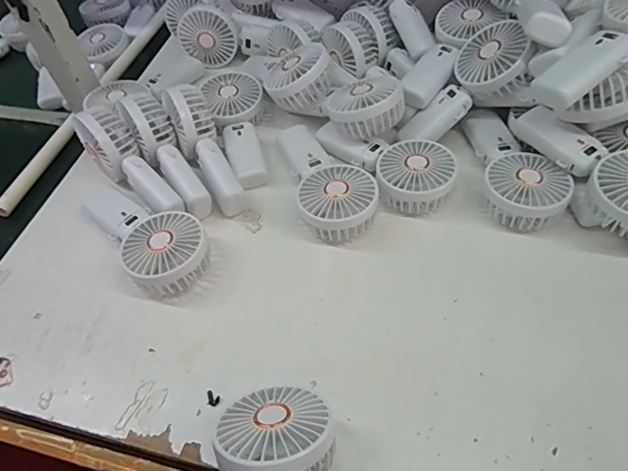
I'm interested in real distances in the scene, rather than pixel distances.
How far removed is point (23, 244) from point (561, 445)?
58.8 centimetres

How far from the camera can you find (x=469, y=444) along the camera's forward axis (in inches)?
15.58

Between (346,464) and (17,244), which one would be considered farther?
(17,244)

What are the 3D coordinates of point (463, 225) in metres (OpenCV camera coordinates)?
(0.163, -0.010, 0.527)

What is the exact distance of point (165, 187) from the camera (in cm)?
54.3

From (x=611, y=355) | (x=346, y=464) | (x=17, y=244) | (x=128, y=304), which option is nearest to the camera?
(x=346, y=464)

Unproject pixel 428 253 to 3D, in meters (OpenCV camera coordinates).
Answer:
(0.120, 0.019, 0.511)

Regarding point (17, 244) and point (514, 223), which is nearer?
point (514, 223)

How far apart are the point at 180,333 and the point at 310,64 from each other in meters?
0.341

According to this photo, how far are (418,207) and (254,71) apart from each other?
1.121ft

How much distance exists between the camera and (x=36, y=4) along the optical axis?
57.0 centimetres

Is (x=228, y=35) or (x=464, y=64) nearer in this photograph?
(x=464, y=64)

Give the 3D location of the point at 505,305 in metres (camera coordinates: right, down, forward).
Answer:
(0.186, 0.068, 0.471)

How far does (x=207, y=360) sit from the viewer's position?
45.7 cm

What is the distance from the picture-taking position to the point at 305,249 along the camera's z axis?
52.6cm

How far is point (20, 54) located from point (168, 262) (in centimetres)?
68.3

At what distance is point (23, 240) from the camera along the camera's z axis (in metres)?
0.571

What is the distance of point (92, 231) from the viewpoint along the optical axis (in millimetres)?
567

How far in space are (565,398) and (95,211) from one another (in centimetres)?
53.1

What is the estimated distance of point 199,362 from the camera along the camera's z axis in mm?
457

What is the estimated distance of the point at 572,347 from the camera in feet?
1.454

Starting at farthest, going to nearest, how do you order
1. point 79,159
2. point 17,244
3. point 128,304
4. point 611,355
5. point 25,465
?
point 25,465, point 79,159, point 17,244, point 128,304, point 611,355

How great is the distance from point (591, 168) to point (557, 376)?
0.696 feet
